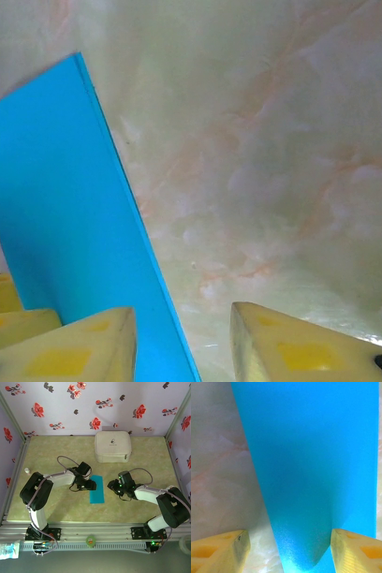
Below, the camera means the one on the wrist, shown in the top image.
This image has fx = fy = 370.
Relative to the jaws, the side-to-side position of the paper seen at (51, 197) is 6.1 cm left.
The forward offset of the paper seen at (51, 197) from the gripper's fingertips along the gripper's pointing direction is 8.5 cm.
